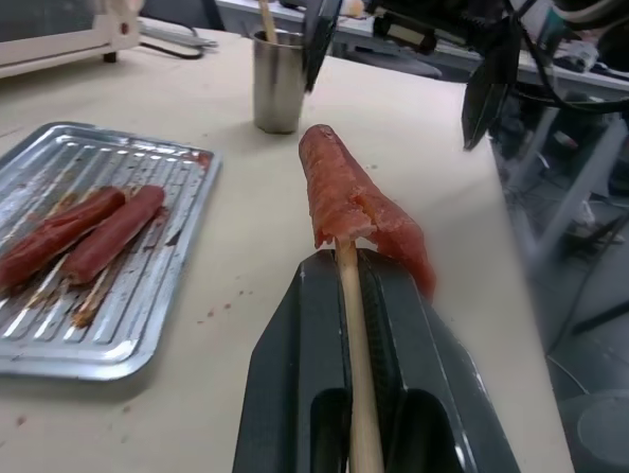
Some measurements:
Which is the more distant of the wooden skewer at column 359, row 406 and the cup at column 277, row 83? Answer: The cup
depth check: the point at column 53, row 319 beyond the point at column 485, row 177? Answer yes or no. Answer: No
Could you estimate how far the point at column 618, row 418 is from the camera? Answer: 326 millimeters
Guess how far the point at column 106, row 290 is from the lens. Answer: 210 millimeters
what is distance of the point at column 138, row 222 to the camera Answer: 243 millimeters
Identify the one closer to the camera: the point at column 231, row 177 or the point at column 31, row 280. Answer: The point at column 31, row 280
